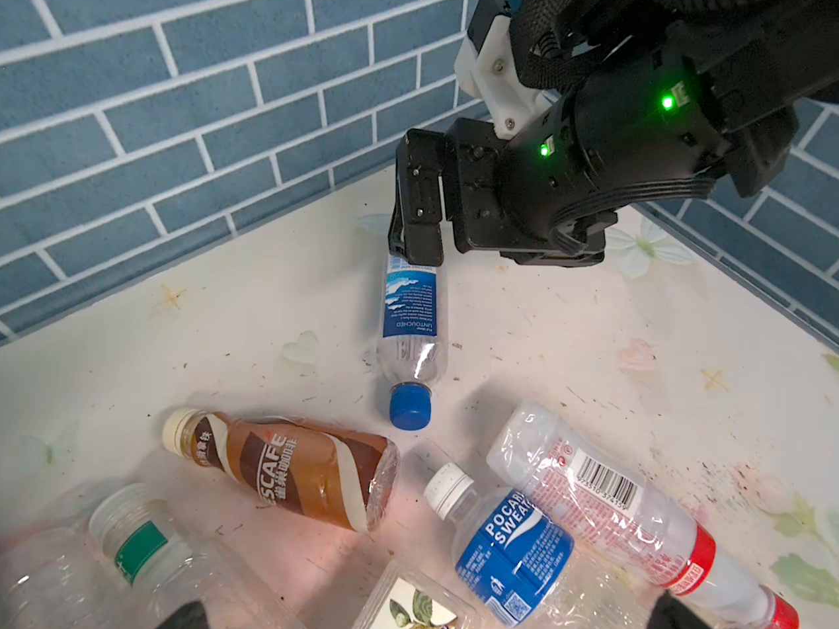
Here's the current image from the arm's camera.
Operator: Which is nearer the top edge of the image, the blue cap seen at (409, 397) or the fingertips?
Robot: the blue cap seen at (409, 397)
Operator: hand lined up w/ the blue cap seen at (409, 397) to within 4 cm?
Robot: no
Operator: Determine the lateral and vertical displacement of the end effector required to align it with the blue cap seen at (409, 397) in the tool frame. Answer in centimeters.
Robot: 0.9 cm to the left / 8.2 cm down
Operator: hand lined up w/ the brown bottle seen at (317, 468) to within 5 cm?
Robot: no
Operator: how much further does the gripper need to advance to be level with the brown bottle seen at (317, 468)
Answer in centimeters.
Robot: approximately 15.7 cm
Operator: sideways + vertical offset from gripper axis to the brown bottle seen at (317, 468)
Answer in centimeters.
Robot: 6.4 cm to the left / 9.1 cm down
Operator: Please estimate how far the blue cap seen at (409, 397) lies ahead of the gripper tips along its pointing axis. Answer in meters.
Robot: approximately 0.221 m
